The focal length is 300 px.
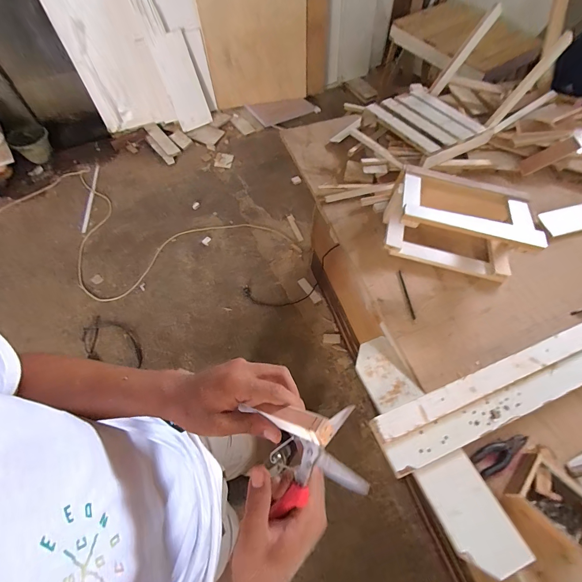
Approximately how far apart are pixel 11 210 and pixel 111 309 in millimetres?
1081

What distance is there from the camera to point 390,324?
0.804 meters

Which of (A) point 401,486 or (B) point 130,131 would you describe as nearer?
(A) point 401,486

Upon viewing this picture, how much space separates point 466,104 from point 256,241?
121.5cm

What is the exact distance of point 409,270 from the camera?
2.848 feet

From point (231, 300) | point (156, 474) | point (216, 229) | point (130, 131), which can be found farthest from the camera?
point (130, 131)

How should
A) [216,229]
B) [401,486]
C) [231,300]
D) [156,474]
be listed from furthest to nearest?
[216,229], [231,300], [401,486], [156,474]

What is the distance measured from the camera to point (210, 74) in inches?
83.49

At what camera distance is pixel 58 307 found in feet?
5.294

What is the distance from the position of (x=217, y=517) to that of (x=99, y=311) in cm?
146.6

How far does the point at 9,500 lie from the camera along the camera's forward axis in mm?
205

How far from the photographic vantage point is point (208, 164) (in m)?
2.188

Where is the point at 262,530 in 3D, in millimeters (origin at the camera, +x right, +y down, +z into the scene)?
(-26, 214, 266)

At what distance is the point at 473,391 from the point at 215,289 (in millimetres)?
1317

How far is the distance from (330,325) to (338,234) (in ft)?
2.364

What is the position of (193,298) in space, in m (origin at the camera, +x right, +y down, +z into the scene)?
(-0.535, 0.042, 1.635)

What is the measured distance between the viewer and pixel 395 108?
1.071 meters

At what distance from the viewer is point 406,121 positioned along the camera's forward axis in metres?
1.044

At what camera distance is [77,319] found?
1.572m

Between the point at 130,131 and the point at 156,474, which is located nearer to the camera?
the point at 156,474

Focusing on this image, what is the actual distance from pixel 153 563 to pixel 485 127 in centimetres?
136.3

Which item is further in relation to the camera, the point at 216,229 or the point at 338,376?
the point at 216,229

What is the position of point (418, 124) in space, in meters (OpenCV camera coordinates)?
(0.435, -0.567, 1.015)
